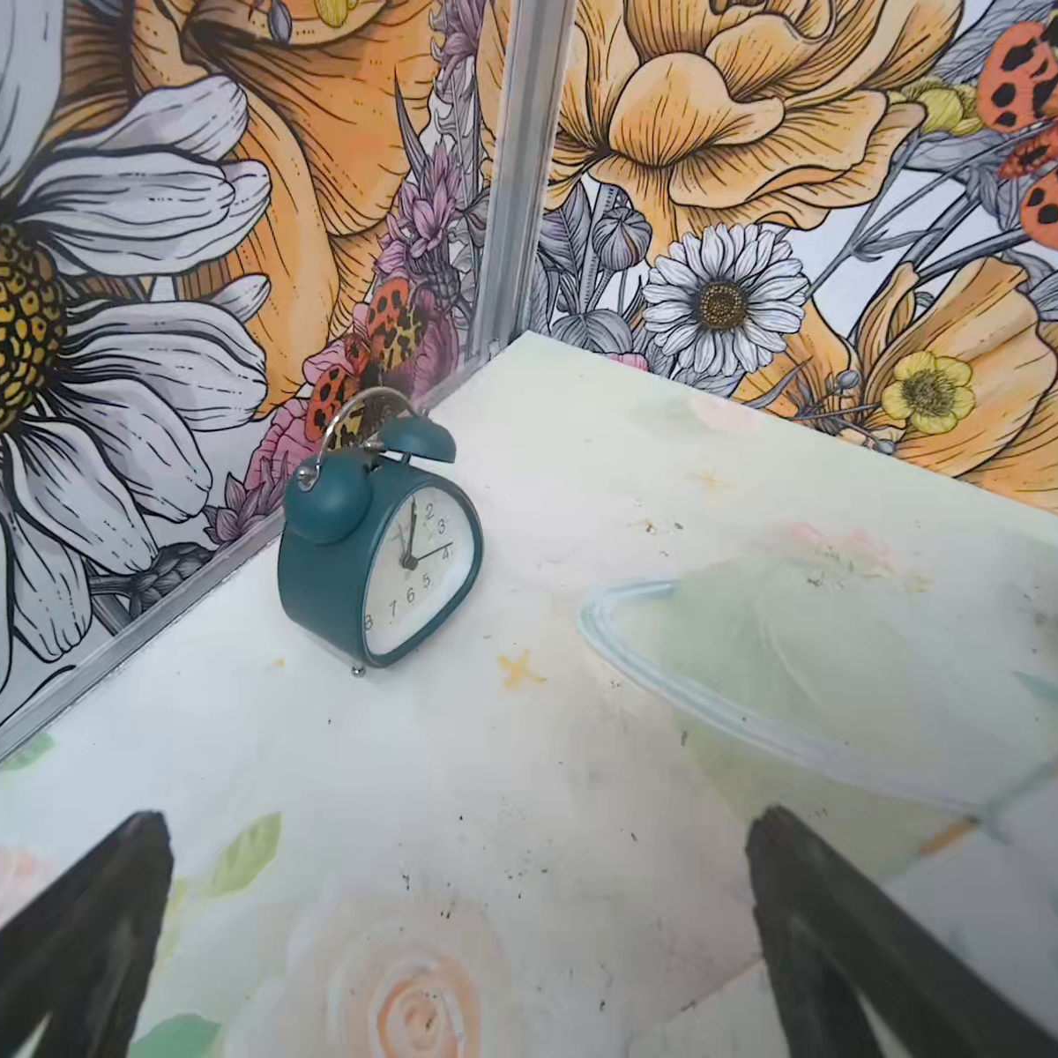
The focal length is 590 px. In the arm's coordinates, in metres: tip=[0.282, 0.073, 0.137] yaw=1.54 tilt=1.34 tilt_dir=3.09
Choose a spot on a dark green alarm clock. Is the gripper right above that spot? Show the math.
Dark green alarm clock: at (380, 553)
Spot straight below the gripper: (429, 1040)
Gap right in the image ≈ -0.028 m
Gap up in the image ≈ 0.137 m
Image right, in the arm's axes = (cos(yaw), sin(yaw)) = (cos(1.54), sin(1.54)) = (0.031, 1.000)
Image up, in the arm's axes = (-sin(yaw), cos(yaw)) = (-1.000, 0.031)
Move = gap right × image right + gap up × image up = -0.028 × (0.031, 1.000) + 0.137 × (-1.000, 0.031) = (-0.138, -0.024) m
Goal = tip + move = (0.282, 0.073) + (-0.138, -0.024) = (0.144, 0.049) m
Distance to move = √((-0.138)² + (-0.024)²) = 0.140 m
Lined up (within 0.02 m)? 0.140 ≥ 0.02, so no
